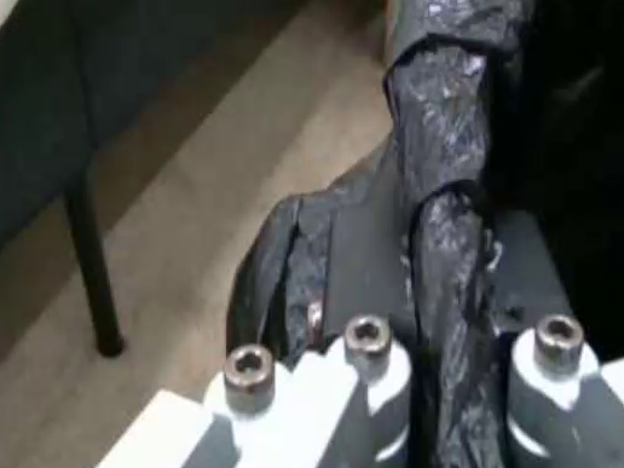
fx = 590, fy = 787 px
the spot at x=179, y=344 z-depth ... 26.4 inches.
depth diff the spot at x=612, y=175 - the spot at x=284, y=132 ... -30.2 inches.
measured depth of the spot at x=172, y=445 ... 3.2 inches.
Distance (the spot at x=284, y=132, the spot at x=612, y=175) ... 31.0 inches.
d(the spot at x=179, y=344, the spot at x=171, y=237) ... 5.6 inches.
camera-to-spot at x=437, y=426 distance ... 3.5 inches.
